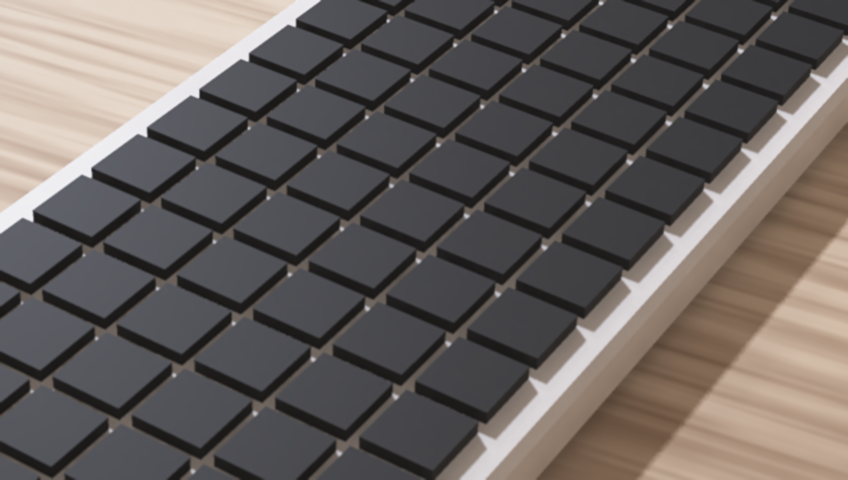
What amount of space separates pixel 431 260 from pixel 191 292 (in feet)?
0.161

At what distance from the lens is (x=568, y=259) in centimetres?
42.6

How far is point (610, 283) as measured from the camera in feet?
1.383

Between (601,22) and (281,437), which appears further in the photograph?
(601,22)

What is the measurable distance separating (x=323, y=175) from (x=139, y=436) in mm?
89

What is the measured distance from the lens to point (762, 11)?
0.509 metres

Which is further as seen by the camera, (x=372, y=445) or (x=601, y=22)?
(x=601, y=22)

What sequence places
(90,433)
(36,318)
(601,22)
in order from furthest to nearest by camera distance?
(601,22)
(36,318)
(90,433)

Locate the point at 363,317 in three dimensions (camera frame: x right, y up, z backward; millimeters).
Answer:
(-12, -15, -409)

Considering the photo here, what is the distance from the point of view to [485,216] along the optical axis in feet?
1.433

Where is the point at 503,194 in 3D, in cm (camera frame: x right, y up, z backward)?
(1.7, 1.0, -44.3)

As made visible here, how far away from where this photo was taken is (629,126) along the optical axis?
46.6 centimetres

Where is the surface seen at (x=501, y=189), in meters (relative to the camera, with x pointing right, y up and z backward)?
(0.017, 0.011, -0.445)

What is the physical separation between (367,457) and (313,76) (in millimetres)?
132

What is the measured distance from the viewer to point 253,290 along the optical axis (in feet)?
1.359

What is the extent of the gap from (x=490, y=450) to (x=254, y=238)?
7.6 centimetres

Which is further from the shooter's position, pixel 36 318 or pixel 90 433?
pixel 36 318

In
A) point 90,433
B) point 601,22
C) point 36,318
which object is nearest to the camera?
point 90,433

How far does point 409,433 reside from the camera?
382mm

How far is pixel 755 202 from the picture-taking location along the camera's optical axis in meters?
0.456

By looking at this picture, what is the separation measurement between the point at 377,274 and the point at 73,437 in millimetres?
74

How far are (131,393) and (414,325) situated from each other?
5.7 centimetres

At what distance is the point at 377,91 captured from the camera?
0.474 meters
